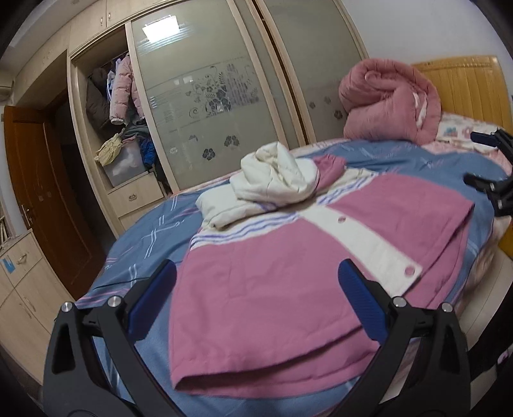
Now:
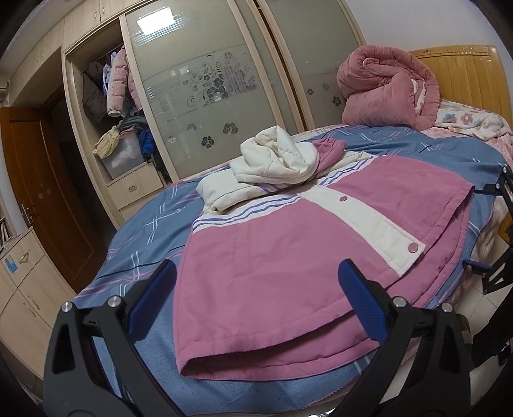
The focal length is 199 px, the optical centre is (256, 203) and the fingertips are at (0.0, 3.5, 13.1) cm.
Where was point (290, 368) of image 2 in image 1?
[281, 388]
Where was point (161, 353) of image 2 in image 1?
[157, 367]
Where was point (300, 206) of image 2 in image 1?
[298, 226]
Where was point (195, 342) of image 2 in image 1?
[188, 360]
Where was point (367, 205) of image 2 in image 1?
[365, 226]
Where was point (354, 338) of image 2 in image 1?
[345, 361]
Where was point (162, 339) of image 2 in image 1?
[158, 354]
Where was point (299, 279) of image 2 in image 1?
[293, 303]
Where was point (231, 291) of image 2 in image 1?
[226, 312]
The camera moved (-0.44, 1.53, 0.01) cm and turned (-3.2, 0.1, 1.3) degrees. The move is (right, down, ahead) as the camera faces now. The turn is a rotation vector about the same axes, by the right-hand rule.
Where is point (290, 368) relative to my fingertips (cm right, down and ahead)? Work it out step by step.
Match in image 1: (281, 388)
Lens distortion: too large to triangulate
Depth ≈ 13.7 cm
Right of the camera ≈ 3.3 cm
Down from the camera ≈ 15.7 cm
From the fingertips = (right, down, depth) − fingertips = (3.3, 15.7, 13.7) − (0.0, 3.5, 13.1) = (3.3, 12.2, 0.6) cm
Would closing now pinch that exact spot? no
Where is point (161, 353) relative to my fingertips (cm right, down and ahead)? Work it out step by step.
Match in image 1: (157, 367)
Lens distortion: too large to triangulate
Depth ≈ 16.6 cm
Right of the camera ≈ -11.3 cm
Down from the camera ≈ 18.0 cm
From the fingertips = (right, down, depth) − fingertips = (-11.3, 18.0, 16.6) − (0.0, 3.5, 13.1) = (-11.3, 14.5, 3.5) cm
Would closing now pinch that exact spot? no
